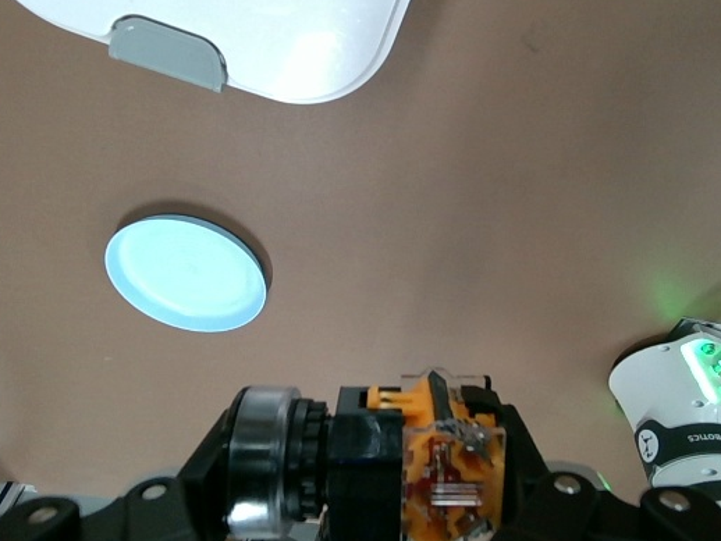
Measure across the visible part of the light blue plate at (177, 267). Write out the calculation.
Real size ~ 18.5 cm
Opposite edges: (110, 242), (263, 303)
Size in pixels = sqrt((263 - 110)**2 + (303 - 242)**2) = 165 px
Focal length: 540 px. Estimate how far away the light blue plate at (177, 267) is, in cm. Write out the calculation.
Distance = focal length * real size / size in pixels = 540 * 18.5 / 165 = 60.5 cm
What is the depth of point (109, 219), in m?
0.596
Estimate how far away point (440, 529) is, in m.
0.125
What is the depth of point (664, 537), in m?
0.093
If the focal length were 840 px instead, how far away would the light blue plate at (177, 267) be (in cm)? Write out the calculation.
Distance = focal length * real size / size in pixels = 840 * 18.5 / 165 = 94.2 cm
